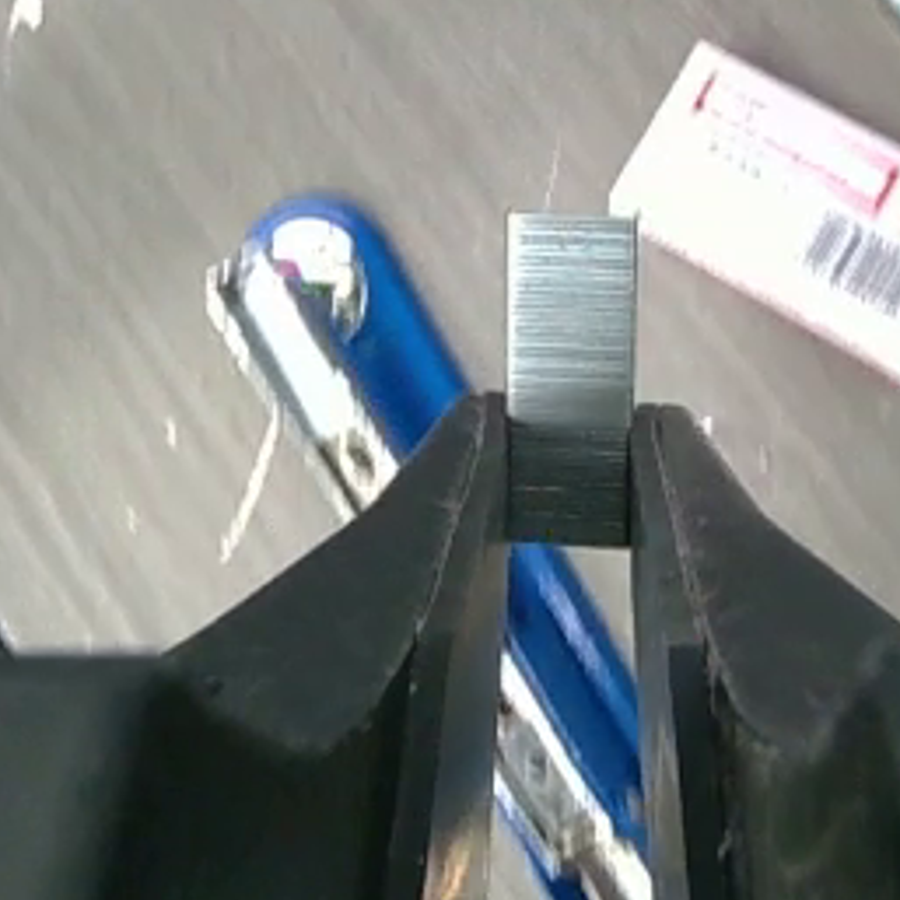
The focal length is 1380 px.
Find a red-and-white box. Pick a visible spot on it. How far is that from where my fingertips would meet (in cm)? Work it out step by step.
Where the fingertips would meet: at (570, 429), depth: about 14.9 cm
Red-and-white box: at (838, 229), depth: about 26.5 cm
Ahead = object depth - fingertip depth = 26.5 - 14.9 = 11.6 cm
Right of the fingertips: about 5.0 cm
Down from the fingertips: about -2.5 cm
Straight-line distance = sqrt(ahead^2 + right^2 + down^2) = sqrt(11.6^2 + 5.0^2 + (-2.5)^2) = 12.9 cm
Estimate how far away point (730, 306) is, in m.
0.29
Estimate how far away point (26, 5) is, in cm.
33.8
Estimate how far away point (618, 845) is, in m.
0.26
